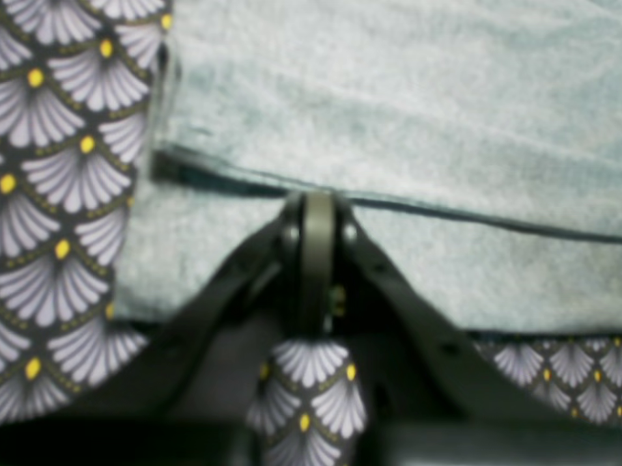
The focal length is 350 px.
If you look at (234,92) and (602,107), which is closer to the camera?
(234,92)

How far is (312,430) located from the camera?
13.9cm

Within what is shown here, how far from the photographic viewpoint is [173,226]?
0.442 ft

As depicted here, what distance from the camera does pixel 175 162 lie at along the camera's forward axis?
0.139 meters

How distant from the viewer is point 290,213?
0.341 ft

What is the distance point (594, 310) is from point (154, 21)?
0.273 m

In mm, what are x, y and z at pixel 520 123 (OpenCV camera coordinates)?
(122, -64, 207)

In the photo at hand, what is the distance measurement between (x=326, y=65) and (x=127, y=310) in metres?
0.137

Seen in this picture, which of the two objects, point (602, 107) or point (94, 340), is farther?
point (602, 107)

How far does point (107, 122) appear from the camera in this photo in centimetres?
13.3

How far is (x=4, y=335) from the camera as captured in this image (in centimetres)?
11.1

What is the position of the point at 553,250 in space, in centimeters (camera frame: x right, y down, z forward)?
(13.8, 1.0, 20.2)

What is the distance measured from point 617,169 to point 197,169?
0.267m

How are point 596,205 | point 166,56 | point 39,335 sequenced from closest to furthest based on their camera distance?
point 39,335, point 166,56, point 596,205

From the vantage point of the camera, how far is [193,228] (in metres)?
0.137

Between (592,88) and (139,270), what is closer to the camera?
(139,270)

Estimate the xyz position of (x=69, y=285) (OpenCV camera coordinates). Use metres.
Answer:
(-0.083, 0.018, 0.120)

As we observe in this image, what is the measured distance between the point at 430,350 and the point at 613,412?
230 mm

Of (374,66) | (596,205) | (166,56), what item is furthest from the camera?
(596,205)

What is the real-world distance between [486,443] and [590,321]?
0.217 meters

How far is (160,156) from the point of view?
0.137 meters

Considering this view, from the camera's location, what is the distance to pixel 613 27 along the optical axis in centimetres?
25.7

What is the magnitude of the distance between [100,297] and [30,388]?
0.034 m
